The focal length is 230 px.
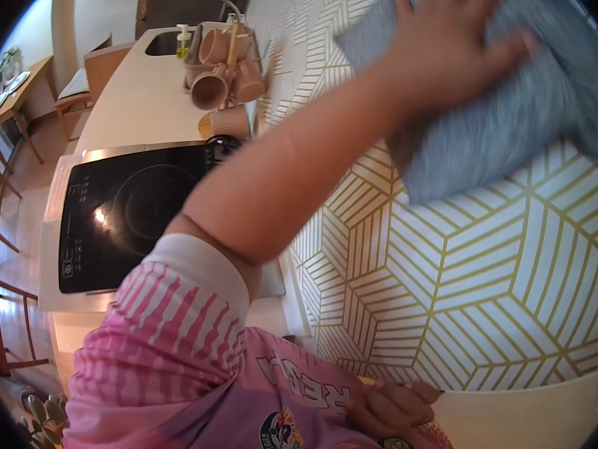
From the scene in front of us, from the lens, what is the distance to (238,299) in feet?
0.561

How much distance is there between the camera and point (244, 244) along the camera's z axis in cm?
17.0

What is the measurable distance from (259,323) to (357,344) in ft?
0.838

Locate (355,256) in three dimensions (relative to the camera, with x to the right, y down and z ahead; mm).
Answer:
(66, 37, 262)

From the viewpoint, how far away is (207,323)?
0.129 m

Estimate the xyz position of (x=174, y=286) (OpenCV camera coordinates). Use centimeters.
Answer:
(-8.3, 4.0, 13.2)

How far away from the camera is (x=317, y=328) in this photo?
373 mm

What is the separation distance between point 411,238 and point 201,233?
18.0 cm

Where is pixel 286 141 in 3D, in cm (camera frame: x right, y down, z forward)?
(-0.9, -5.6, 14.7)

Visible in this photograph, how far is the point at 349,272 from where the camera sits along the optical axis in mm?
276

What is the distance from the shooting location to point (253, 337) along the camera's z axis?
253mm

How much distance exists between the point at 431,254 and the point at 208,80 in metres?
0.536

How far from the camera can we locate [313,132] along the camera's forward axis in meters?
0.143

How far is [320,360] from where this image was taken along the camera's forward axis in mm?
279

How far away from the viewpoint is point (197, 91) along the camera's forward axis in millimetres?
429
